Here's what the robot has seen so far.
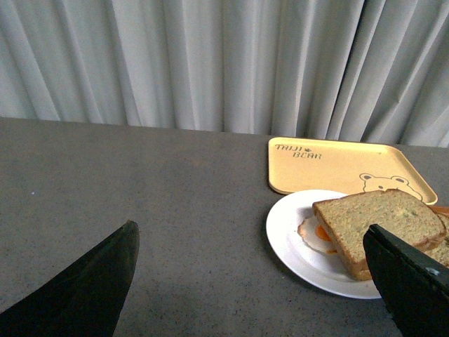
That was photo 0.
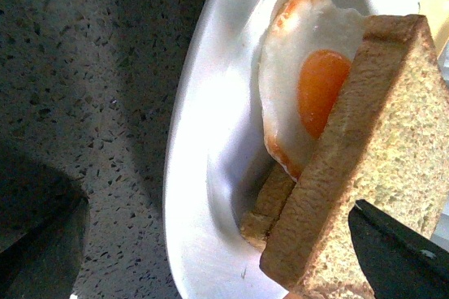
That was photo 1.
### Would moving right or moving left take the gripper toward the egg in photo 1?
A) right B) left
A) right

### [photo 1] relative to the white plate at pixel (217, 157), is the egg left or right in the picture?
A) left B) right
B) right

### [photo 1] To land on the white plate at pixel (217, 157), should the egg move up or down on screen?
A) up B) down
B) down

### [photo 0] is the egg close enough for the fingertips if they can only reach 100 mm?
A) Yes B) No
B) No

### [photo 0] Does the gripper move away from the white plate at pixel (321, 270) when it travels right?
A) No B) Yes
A) No

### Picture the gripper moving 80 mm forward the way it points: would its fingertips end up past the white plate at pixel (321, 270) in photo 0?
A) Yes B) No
B) No

